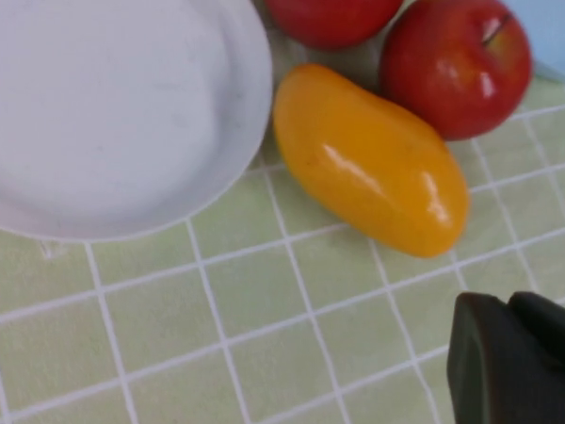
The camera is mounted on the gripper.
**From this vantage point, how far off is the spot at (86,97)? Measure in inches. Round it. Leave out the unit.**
11

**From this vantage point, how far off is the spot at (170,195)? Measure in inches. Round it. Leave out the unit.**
11

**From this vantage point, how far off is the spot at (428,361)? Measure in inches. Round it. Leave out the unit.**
12

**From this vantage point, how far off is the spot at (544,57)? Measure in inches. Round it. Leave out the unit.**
16

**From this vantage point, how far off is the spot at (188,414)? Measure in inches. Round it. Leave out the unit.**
10

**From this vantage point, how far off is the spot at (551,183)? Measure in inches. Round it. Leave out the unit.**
14

